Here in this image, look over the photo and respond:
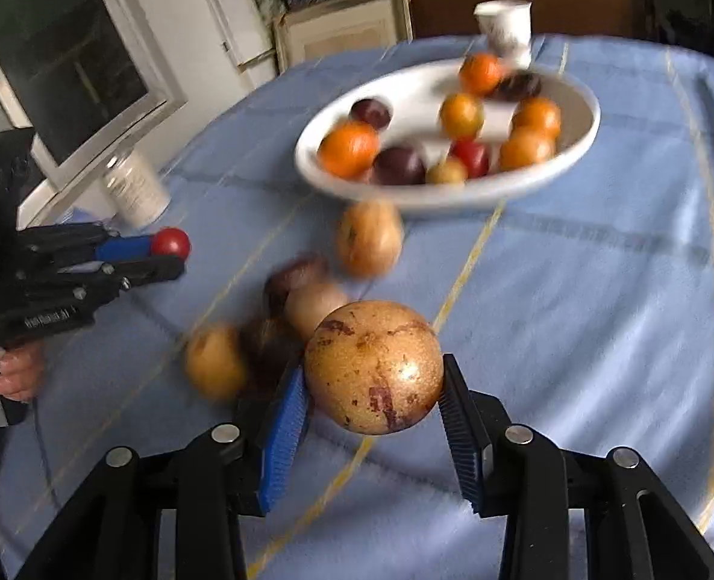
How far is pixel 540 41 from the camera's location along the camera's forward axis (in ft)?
1.35

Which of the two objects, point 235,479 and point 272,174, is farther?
point 272,174

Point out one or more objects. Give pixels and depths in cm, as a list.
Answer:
- white jar (134, 188): 36.4 cm
- white oval plate (312, 156): 29.2 cm
- blue cloth (644, 282): 15.8 cm
- paper cup (505, 24): 34.0 cm
- round tan speckled fruit (374, 368): 10.1 cm

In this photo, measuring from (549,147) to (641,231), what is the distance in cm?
8.0

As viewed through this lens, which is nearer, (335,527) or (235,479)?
(235,479)

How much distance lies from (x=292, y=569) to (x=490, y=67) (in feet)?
1.37

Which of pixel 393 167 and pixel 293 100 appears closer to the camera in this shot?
pixel 393 167

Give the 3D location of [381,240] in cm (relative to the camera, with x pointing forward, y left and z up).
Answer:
(20.0, -1.3, 2.7)

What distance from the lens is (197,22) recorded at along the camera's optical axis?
1.13 metres

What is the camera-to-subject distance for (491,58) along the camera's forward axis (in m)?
0.30

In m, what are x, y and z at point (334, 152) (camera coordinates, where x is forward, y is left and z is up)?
(0.267, 0.018, 0.104)

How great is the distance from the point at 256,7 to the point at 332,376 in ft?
5.93

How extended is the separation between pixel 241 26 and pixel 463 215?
1629 mm

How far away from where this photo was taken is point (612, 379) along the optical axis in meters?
0.14

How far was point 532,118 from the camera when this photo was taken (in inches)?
8.71

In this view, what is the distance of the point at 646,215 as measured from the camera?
18.3 cm

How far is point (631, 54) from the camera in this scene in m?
0.33

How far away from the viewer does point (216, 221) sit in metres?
0.34
